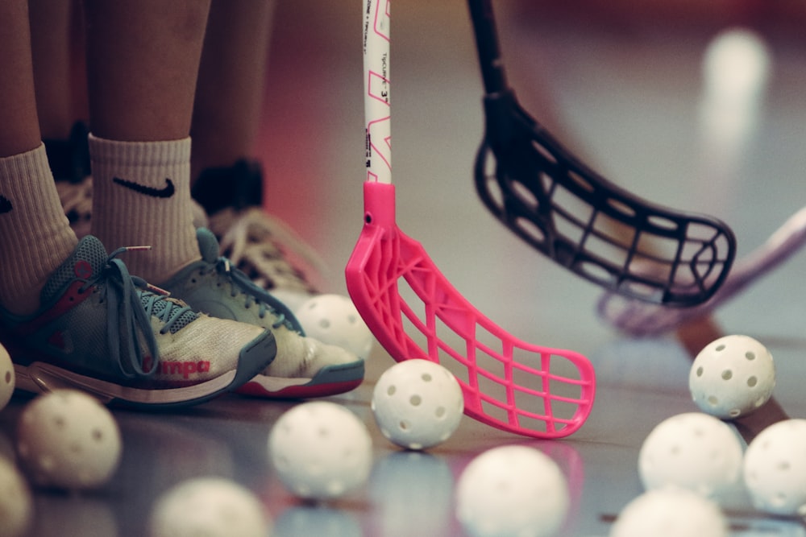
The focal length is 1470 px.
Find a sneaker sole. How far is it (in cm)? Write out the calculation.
Pixel: (149, 396)
Edges: (18, 389), (270, 362)
Size in the image = √((270 - 18)² + (389 - 362)²) = 253 px
Actual size ≈ 19.2 cm
Distance = focal length · actual size / size in the image = 1470 · 19.2 / 253 = 111.6 cm
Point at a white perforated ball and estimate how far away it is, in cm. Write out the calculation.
Pixel: (691, 455)
Edges: (638, 454), (741, 456)
Size in the image = √((741 - 638)² + (456 - 454)²) = 103 px
Actual size ≈ 6.8 cm
Distance = focal length · actual size / size in the image = 1470 · 6.8 / 103 = 97.0 cm
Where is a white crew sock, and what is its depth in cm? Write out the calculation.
Pixel: (144, 204)
Edges: (125, 142), (168, 278)
Size in the image = √((168 - 125)² + (278 - 142)²) = 143 px
Actual size ≈ 11.6 cm
Distance = focal length · actual size / size in the image = 1470 · 11.6 / 143 = 119.2 cm
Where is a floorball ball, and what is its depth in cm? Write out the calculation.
Pixel: (68, 440)
Edges: (22, 413), (116, 468)
Size in the image = √((116 - 22)² + (468 - 413)²) = 109 px
Actual size ≈ 6.9 cm
Distance = focal length · actual size / size in the image = 1470 · 6.9 / 109 = 93.1 cm
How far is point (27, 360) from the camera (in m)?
1.137
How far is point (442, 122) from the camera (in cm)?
176.9
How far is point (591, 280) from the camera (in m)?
1.584
